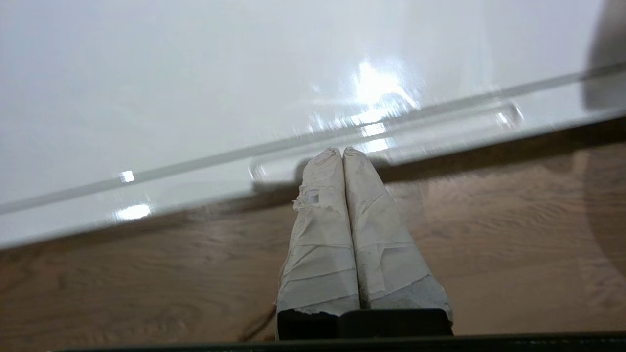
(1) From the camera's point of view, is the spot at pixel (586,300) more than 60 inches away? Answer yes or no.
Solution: No.
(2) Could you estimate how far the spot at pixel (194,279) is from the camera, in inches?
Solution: 30.6
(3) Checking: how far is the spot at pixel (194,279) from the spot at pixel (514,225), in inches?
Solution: 29.5
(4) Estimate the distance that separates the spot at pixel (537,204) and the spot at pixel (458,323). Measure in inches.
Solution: 12.3
